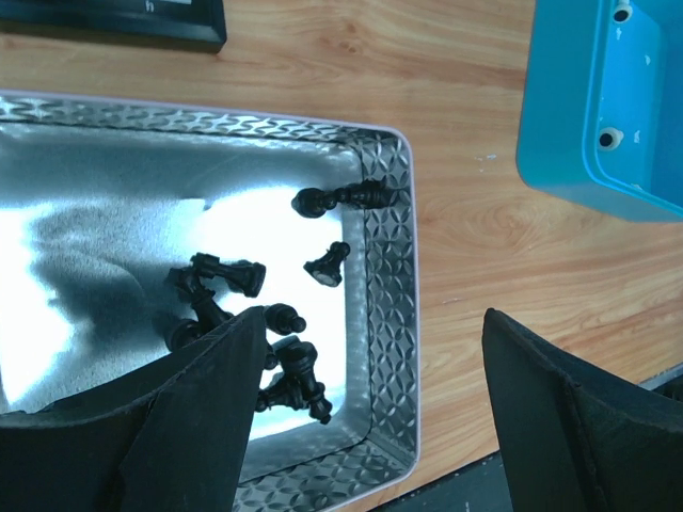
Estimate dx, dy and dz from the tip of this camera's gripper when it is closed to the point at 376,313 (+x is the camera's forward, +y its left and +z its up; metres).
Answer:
(0.107, -0.009, -0.013)

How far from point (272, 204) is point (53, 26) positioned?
109 mm

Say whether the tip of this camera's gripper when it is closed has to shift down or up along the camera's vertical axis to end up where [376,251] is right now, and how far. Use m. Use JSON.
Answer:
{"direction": "up", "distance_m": 0.021}

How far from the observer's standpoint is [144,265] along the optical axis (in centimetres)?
20.8

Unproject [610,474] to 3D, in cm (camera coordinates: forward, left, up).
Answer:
(6.4, -4.0, -3.2)

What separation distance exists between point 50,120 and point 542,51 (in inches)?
11.69

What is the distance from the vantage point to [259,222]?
0.232 m

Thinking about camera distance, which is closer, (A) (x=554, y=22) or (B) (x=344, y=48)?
(B) (x=344, y=48)

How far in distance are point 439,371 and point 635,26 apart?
34.7 centimetres

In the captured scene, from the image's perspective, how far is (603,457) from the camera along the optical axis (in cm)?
6.7

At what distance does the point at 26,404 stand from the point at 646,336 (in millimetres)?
480

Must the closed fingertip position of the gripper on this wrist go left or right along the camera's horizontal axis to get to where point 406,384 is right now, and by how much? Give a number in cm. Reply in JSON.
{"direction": "right", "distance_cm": 2.3}

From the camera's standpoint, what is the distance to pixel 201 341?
11.1cm

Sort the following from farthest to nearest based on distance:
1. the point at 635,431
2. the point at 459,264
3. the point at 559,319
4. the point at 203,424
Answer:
1. the point at 559,319
2. the point at 459,264
3. the point at 203,424
4. the point at 635,431

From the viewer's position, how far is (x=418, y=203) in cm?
28.2

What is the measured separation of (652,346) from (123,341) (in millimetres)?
462

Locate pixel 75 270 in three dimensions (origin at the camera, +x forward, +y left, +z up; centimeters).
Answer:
(19.5, 10.8, -0.6)

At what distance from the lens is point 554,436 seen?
86mm

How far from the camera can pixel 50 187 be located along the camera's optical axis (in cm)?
19.0

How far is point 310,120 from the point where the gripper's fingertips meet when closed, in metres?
0.089

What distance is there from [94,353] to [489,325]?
162 millimetres

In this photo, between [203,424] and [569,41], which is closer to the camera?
[203,424]

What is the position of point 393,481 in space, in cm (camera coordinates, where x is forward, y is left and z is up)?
(21.9, -2.5, -10.9)

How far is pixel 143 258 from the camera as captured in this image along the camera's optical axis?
0.207 meters

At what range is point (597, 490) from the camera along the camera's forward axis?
69 mm

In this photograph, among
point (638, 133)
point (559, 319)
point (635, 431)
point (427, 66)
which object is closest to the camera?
point (635, 431)

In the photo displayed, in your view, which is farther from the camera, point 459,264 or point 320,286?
point 459,264
